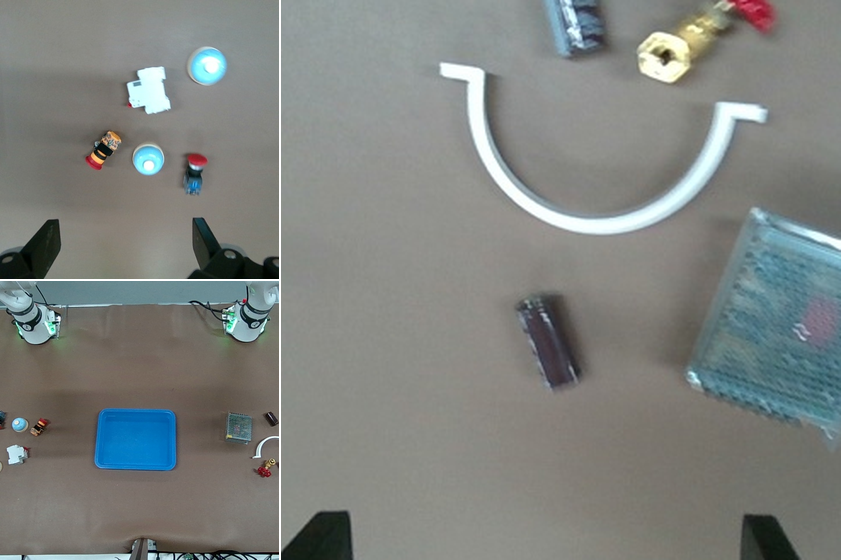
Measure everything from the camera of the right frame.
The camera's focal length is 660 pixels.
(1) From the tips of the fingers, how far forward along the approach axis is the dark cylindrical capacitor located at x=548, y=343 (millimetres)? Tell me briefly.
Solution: Around 292 millimetres to go.
